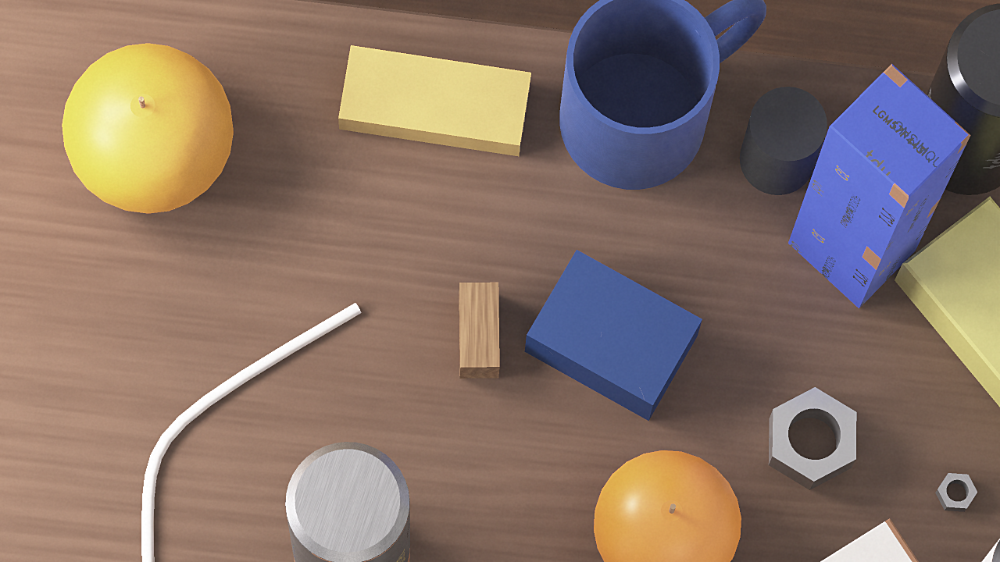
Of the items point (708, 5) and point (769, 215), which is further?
point (708, 5)

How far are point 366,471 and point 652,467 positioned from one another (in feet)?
0.50

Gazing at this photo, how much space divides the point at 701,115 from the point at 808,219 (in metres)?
0.07

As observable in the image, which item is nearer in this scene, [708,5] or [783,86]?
[783,86]

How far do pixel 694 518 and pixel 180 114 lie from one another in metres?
0.30

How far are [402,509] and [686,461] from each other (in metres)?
0.16

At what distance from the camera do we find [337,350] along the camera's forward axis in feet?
5.98

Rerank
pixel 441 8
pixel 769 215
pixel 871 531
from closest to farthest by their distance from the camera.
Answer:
pixel 871 531, pixel 769 215, pixel 441 8

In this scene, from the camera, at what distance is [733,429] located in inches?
71.57

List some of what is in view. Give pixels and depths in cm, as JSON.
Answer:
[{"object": "block", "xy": [612, 335], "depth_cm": 179.4}, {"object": "nut", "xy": [965, 484], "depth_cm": 180.7}]

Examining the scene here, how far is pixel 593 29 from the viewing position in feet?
5.89

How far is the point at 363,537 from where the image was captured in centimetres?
166.6

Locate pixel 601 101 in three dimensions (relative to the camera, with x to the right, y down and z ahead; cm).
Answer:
(4.8, -8.5, 185.2)

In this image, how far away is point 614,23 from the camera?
5.933ft

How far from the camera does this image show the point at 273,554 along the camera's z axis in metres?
1.80

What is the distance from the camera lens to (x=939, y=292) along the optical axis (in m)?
1.80

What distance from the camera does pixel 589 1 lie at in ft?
9.30

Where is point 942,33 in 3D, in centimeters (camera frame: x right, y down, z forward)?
(32.0, -17.9, 283.3)
